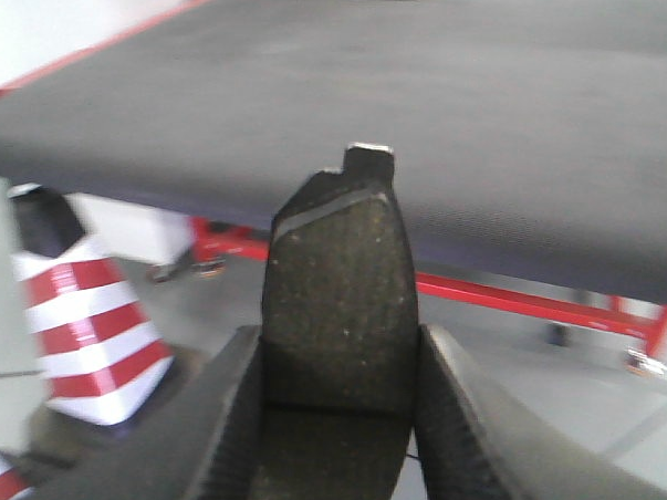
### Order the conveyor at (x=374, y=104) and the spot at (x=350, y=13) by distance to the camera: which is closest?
the conveyor at (x=374, y=104)

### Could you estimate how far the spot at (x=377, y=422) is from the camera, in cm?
11.8 cm

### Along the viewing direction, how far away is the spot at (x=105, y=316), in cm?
118.9 cm

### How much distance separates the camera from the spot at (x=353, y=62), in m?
0.957 m

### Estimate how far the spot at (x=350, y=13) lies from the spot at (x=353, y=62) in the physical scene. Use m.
0.299 m

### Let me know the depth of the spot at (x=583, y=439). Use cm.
135.3 cm

